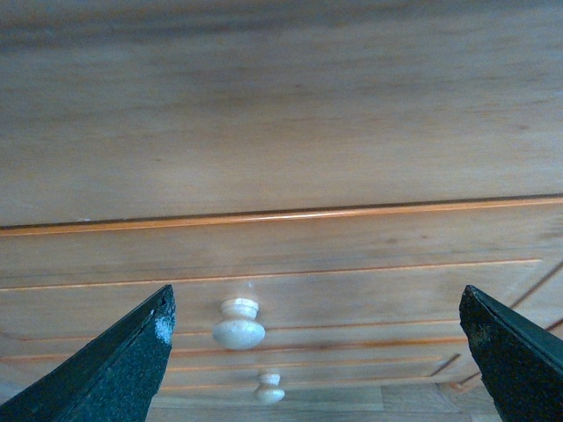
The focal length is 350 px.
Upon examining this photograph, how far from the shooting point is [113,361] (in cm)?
7.0

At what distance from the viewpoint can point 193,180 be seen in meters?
0.097

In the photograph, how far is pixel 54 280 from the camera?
5.72 inches

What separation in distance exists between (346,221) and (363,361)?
0.188 meters

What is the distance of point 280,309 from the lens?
0.173 metres

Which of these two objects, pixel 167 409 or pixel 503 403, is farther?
pixel 167 409

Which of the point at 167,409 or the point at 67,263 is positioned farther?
the point at 167,409

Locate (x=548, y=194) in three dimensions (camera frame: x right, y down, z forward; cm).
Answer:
(8.1, -0.6, 10.6)

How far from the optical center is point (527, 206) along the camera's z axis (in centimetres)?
11.0

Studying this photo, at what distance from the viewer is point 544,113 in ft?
0.262

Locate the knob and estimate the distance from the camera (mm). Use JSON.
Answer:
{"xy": [238, 324], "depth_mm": 160}

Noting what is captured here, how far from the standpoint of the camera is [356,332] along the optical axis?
0.205 meters

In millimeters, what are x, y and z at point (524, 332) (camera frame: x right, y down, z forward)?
(53, 26, 76)

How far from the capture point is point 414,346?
0.233 m

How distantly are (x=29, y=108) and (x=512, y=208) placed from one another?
136mm

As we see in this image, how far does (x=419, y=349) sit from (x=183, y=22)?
0.245 meters

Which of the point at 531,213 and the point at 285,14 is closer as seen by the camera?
the point at 285,14

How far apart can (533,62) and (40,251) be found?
0.156m
